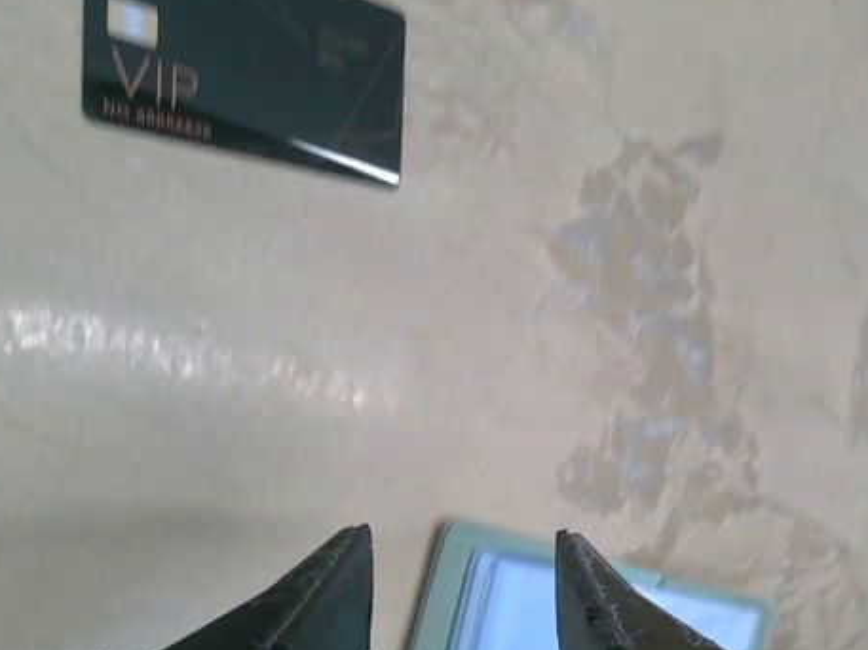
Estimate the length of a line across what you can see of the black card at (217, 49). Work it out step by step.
Actual span: about 8.4 cm
Opposite edges: (85, 20), (402, 90)
Span in the image = sqrt((402 - 85)^2 + (90 - 20)^2) = 325 px
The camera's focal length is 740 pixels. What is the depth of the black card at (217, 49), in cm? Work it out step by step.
Depth = focal length * actual span / span in the image = 740 * 8.4 / 325 = 19.1 cm
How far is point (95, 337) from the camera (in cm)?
17.3
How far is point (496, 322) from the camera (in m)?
0.247
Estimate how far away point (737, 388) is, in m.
0.333
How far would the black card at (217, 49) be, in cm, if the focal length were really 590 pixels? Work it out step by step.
Depth = focal length * actual span / span in the image = 590 * 8.4 / 325 = 15.2 cm
